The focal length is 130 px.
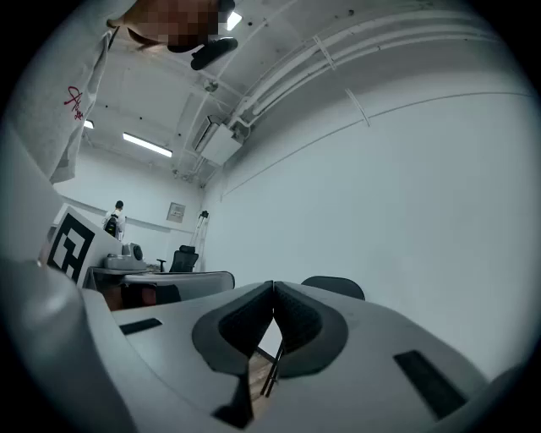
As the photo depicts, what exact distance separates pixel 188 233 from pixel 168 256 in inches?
28.02

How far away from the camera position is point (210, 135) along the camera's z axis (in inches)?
67.40

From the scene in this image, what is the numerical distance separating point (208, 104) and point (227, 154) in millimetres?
871

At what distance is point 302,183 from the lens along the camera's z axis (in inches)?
40.54

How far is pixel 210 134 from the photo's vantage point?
66.91 inches

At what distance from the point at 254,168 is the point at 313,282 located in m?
1.42

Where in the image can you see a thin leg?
(270, 376)

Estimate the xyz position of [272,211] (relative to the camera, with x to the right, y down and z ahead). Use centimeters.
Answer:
(-0.2, -1.0, 118.9)

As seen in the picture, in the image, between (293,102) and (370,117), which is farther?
(293,102)

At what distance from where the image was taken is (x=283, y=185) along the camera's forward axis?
1.17 m

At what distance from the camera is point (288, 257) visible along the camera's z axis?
93.8 centimetres

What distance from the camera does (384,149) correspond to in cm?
61.9

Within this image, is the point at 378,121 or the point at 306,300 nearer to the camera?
the point at 306,300

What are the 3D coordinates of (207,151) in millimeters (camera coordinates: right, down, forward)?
(-1134, -1061, 1956)

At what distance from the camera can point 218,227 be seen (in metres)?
1.95

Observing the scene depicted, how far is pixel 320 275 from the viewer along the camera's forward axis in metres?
0.74

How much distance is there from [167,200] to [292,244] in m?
3.12

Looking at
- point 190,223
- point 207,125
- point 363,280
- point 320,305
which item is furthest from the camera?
point 190,223
